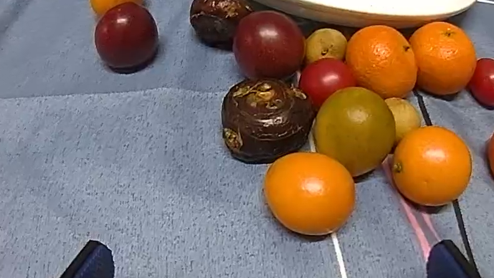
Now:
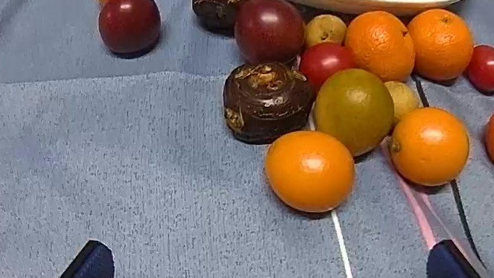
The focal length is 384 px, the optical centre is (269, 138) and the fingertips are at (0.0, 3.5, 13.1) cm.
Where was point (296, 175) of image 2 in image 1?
[296, 198]
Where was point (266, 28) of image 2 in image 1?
[265, 45]
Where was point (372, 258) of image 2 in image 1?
out of view
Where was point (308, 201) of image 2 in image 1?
[308, 224]
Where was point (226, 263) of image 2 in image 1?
out of view
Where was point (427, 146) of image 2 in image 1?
[429, 167]
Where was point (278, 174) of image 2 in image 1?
[277, 197]
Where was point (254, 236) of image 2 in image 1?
[253, 259]
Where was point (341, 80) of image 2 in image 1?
[342, 100]
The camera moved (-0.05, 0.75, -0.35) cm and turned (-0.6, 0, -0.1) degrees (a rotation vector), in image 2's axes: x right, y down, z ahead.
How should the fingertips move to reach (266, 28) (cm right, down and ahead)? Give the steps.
In image 1: (265, 45)
Lens distortion: too large to triangulate
Depth ~ 19.5 cm
Right of the camera = (x - centre x) * depth / focal length = (266 - 269) * 19.5 / 384 = -0.2 cm
Down from the camera = (y - centre y) * depth / focal length = (28 - 138) * 19.5 / 384 = -5.6 cm
Offset = (right, down, depth) - fingertips = (-0.2, -5.6, 19.5) - (0.0, 3.5, 13.1) = (-0.2, -9.1, 6.4) cm
Is that point where the fingertips would close? no
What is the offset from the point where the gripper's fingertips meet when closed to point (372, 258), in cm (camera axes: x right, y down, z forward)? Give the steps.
In image 1: out of view, so can't triangulate
Depth ~ 15.6 cm
Right of the camera ~ 4.4 cm
Down from the camera ~ 5.2 cm
Offset = (right, down, depth) - fingertips = (4.4, 5.2, 15.6) - (0.0, 3.5, 13.1) = (4.4, 1.7, 2.5) cm
Is that point where the fingertips would close? no
